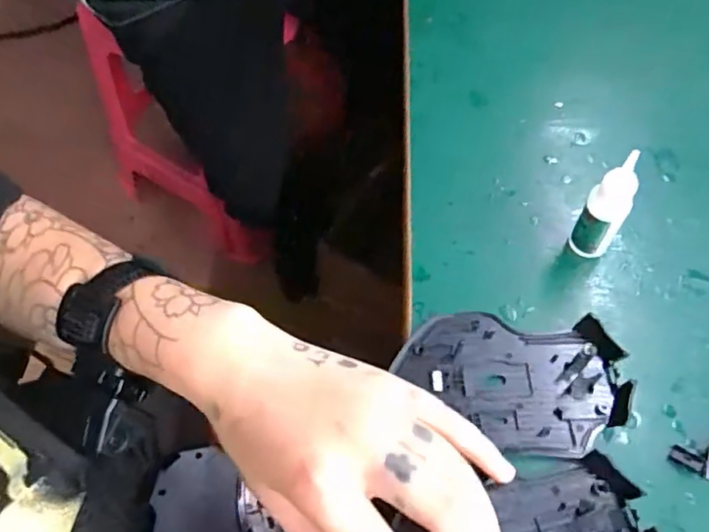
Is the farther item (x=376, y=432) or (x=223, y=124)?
(x=223, y=124)

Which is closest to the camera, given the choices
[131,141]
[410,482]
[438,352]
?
[410,482]

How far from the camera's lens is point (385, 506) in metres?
0.239

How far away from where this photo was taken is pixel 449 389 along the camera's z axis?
11.80 inches

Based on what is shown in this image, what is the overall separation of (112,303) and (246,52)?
0.610 metres

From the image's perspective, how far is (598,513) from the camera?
0.873 ft

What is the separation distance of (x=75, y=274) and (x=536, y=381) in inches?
10.02

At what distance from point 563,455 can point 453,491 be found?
7.5cm

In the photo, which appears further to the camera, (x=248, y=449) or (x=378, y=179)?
(x=378, y=179)

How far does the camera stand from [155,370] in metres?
0.295

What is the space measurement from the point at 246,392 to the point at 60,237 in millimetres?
162

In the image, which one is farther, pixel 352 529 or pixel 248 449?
pixel 248 449

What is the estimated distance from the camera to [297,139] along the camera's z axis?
2.797ft

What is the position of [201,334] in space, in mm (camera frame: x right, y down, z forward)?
(-74, 33, 287)

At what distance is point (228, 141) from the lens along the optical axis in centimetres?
82.8

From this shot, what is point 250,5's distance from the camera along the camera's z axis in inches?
32.42

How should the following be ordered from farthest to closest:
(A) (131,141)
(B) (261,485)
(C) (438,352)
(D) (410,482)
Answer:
(A) (131,141) → (C) (438,352) → (B) (261,485) → (D) (410,482)

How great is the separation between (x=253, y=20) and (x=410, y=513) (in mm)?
761

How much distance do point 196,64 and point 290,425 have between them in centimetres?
68.6

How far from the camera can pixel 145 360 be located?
0.298 metres

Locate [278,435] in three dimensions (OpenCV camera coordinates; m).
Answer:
(-0.031, 0.070, 0.245)

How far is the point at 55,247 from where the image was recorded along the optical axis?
1.105 ft

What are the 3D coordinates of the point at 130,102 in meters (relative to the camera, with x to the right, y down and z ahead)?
(-0.417, -0.303, 1.102)
